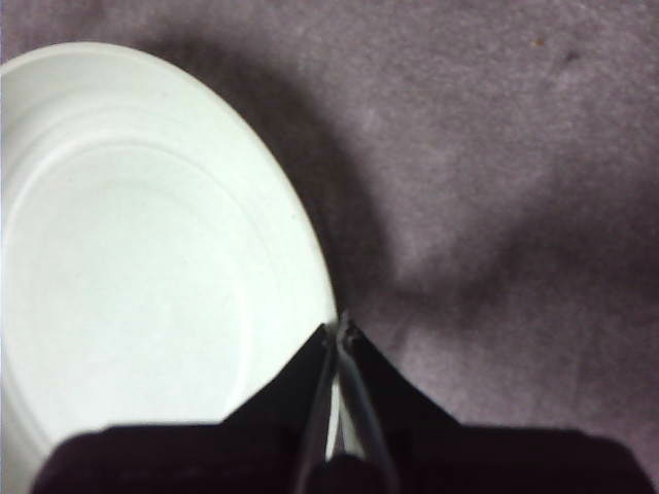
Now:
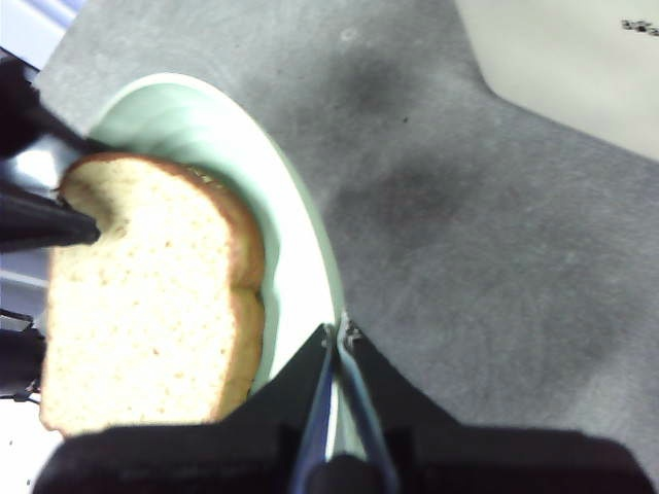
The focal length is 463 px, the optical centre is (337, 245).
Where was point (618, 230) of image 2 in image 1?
[440, 54]
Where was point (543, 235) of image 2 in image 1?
[316, 86]
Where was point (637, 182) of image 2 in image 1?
out of view
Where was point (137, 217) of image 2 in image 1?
out of view
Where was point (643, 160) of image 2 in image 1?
out of view
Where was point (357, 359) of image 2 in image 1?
on the gripper
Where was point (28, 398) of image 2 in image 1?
out of view
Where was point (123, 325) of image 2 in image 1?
out of view
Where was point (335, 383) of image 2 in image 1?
moved
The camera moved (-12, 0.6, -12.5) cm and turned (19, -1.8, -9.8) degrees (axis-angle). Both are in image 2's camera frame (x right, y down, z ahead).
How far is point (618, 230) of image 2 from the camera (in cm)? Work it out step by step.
Match in image 1: (440, 54)
Lens distortion: small
Corrected for the turn = (440, 54) rotated by (-19, 1.8, 9.8) degrees = (464, 236)
Disparity in x = 464 - 618 = -154 px
Pixels from centre = 464 - 337 = 127 px
Depth = (focal length · move right - pixels from centre · move ahead) / disparity = (463 · (-12) - 127 · (-12.5)) / (-154) = (-5556 - (-1587.5)) / (-154) = -3968.5 / (-154) = 25.8 cm
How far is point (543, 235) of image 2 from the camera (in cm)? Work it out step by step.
Match in image 1: (316, 86)
Lens distortion: small
Corrected for the turn = (316, 86) rotated by (-19, 1.8, 9.8) degrees = (344, 245)
Disparity in x = 344 - 543 = -199 px
Pixels from centre = 344 - 337 = 7 px
Depth = (focal length · move right - pixels from centre · move ahead) / disparity = (463 · (-12) - 7 · (-12.5)) / (-199) = (-5556 - (-87.5)) / (-199) = -5468.5 / (-199) = 27.5 cm
